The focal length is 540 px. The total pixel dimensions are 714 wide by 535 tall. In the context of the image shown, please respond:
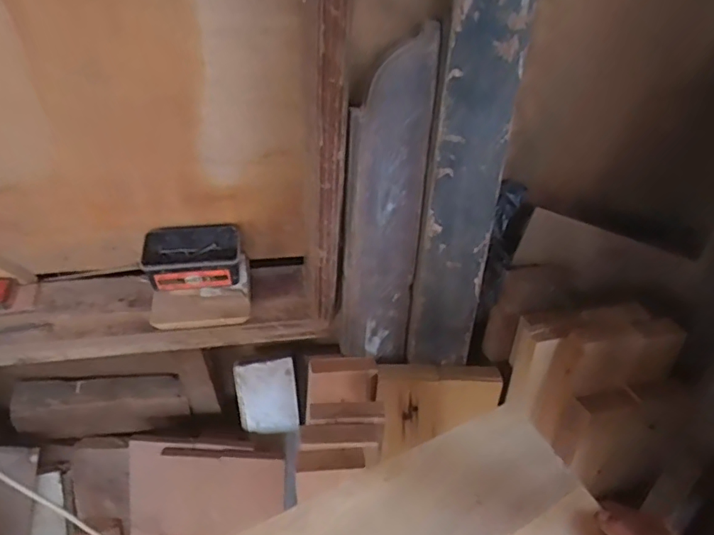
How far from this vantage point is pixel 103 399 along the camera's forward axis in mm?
1011

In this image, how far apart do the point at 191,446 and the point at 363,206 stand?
568 millimetres

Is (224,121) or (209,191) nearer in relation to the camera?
(224,121)

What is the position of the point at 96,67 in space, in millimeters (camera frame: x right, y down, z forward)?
(-307, -236, 640)

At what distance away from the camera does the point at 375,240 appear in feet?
2.519

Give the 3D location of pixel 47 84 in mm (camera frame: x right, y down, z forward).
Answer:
(-372, -220, 652)

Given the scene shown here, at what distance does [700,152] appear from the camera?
716 millimetres

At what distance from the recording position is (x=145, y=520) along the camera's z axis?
0.997 meters

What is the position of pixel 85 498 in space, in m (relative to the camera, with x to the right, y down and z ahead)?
(-0.536, 0.456, 1.071)

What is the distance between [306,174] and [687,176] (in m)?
0.574

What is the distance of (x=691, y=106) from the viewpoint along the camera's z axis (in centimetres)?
60.1

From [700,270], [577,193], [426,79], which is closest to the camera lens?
[426,79]

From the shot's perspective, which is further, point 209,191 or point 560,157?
point 560,157

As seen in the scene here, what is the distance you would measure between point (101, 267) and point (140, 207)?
0.484ft

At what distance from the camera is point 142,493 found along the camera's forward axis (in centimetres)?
98.5

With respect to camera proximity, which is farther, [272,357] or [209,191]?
[272,357]

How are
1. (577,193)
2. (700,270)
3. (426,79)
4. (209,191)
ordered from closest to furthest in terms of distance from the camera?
(426,79) < (209,191) < (700,270) < (577,193)

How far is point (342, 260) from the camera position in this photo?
786mm

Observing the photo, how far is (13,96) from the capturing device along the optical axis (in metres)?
0.663

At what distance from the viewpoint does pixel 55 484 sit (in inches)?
41.74

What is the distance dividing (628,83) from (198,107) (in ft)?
1.760

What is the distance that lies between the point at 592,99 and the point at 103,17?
63.6 centimetres

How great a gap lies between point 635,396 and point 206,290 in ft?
2.217
